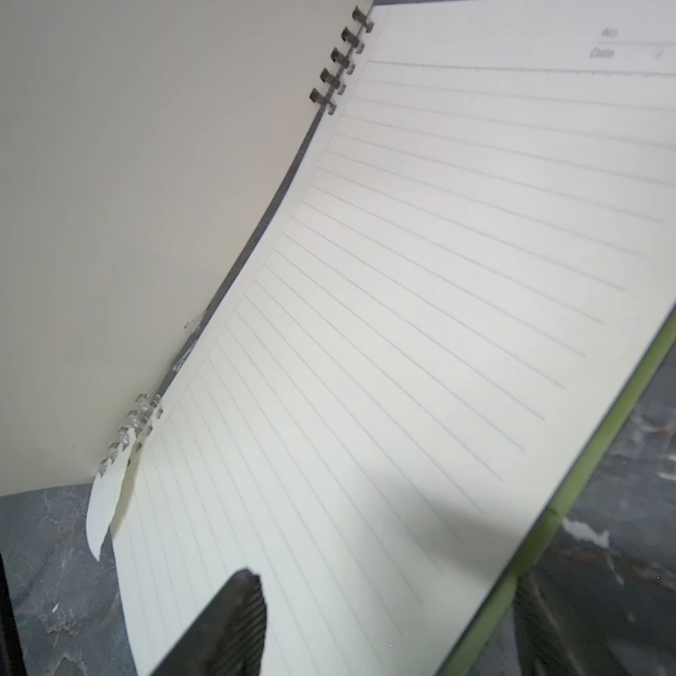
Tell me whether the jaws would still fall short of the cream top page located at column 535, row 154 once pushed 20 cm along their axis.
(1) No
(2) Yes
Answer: (1) No
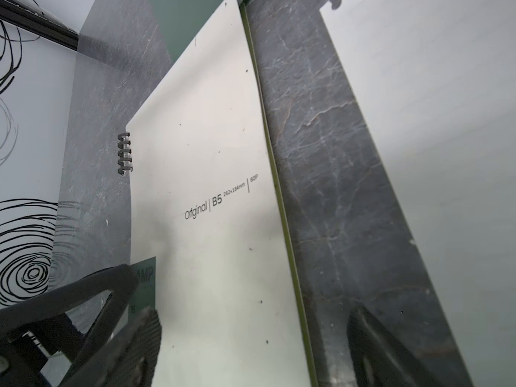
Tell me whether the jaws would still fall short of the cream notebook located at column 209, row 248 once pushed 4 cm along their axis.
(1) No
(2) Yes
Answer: (2) Yes
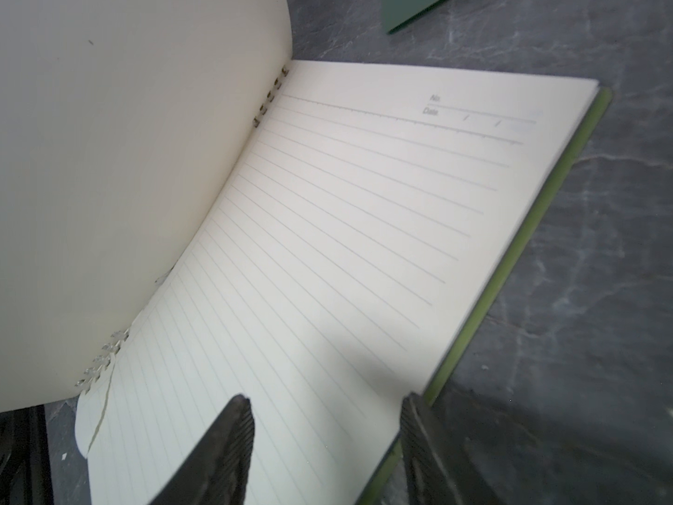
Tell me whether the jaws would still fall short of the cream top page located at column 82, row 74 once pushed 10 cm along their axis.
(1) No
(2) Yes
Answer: (1) No
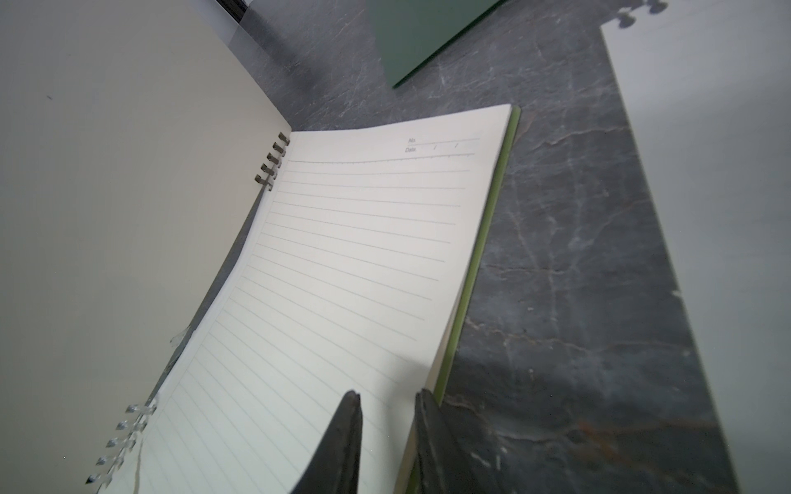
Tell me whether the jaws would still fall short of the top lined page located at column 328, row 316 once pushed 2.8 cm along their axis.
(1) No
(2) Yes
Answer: (2) Yes
